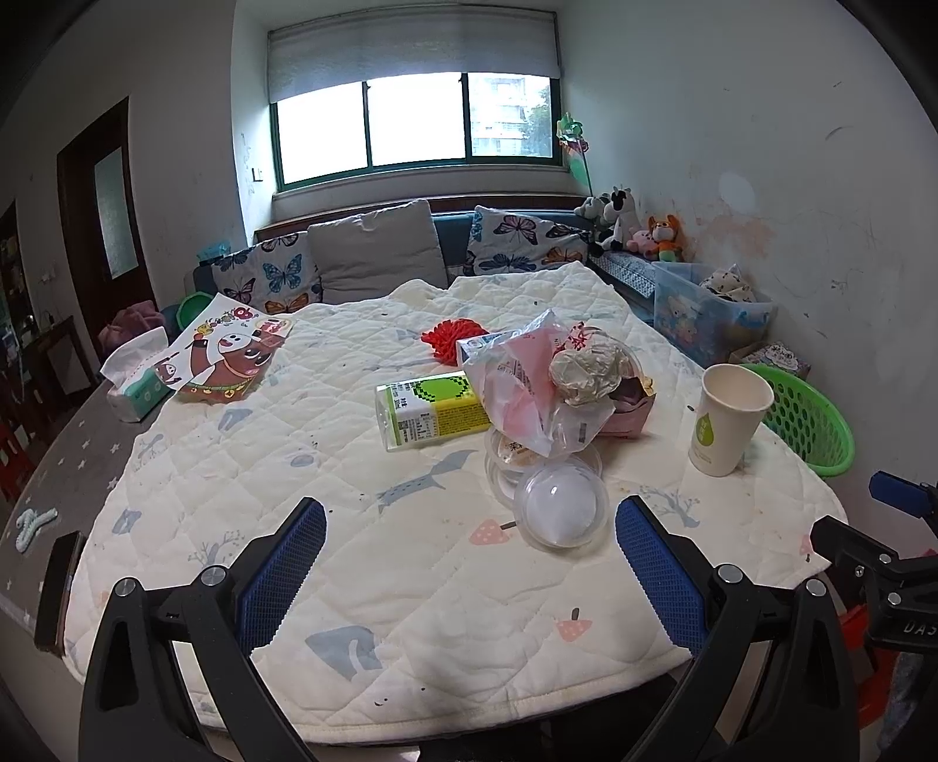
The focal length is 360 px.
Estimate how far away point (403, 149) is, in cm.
202.0
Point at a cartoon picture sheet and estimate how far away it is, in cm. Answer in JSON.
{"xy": [223, 353], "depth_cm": 47.3}
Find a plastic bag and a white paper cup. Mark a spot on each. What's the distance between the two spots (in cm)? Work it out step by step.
Plastic bag: at (509, 377), depth: about 26.0 cm
White paper cup: at (737, 398), depth: about 26.1 cm
Offset across the image: about 21.5 cm
Depth offset = 26.1 - 26.0 = 0.1 cm
Total distance = sqrt(offset across the image^2 + depth offset^2) = sqrt(21.5^2 + 0.1^2) = 21.5 cm
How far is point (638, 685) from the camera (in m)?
0.14
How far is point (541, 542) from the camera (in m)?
0.24
